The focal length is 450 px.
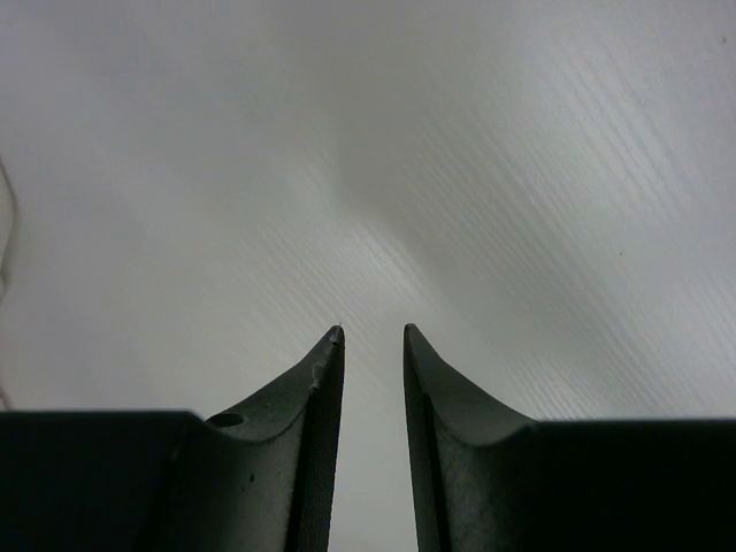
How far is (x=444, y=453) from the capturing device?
0.064 meters

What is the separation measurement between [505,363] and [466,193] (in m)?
0.105

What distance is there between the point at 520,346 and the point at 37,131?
0.268 m

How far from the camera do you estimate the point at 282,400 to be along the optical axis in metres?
0.086

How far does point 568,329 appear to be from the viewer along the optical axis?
0.248m

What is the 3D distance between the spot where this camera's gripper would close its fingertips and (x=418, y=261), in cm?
9.2

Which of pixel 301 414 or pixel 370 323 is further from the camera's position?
pixel 370 323

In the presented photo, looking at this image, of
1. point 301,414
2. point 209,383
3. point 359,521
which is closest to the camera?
point 301,414

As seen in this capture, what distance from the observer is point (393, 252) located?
0.232 m

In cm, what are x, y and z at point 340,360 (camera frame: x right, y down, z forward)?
(-1.0, 2.4, 13.2)

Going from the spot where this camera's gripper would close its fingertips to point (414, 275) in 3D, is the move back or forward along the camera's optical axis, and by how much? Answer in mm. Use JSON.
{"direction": "forward", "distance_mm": 88}

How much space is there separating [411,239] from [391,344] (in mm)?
64

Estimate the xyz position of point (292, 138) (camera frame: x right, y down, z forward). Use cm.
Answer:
(-3.8, -6.4, 20.8)

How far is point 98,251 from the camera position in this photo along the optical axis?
0.236 metres

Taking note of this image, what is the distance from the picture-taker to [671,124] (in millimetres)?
200

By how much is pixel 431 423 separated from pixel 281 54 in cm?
17.5

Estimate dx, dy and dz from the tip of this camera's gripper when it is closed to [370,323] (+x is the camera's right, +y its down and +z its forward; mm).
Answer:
(0, 7, 102)

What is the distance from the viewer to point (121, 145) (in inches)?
8.34

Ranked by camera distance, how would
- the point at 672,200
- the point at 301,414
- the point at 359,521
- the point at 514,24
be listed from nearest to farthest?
the point at 301,414, the point at 514,24, the point at 672,200, the point at 359,521

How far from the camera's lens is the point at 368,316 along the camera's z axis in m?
0.249

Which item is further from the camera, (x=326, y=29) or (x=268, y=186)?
(x=268, y=186)

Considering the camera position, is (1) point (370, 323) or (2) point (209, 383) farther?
(2) point (209, 383)

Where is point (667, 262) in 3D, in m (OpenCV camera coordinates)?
(0.150, -0.008, 0.229)

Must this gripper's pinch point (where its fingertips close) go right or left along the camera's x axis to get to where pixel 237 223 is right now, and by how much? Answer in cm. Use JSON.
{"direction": "left", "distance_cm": 6.7}

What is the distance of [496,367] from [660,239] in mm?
108

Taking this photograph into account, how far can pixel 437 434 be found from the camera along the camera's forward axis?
0.233ft

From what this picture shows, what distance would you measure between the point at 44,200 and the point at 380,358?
19.3 cm
